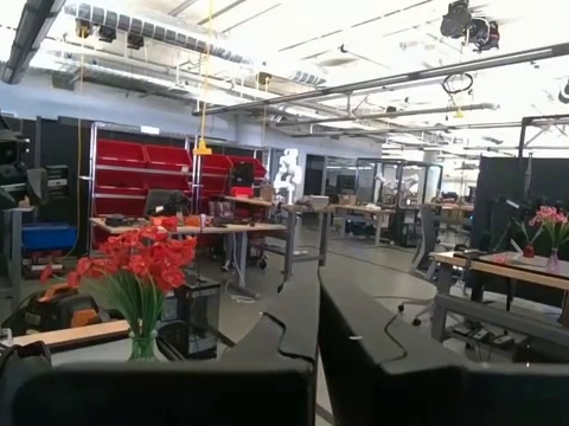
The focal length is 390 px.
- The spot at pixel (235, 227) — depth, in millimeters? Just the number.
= 3543
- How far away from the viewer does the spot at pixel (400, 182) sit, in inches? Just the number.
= 214.0
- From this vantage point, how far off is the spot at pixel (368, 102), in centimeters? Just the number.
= 537.6
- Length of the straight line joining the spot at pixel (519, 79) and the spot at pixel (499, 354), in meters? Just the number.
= 3.577
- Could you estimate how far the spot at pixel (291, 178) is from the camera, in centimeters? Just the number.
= 392.3
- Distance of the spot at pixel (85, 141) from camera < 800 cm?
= yes
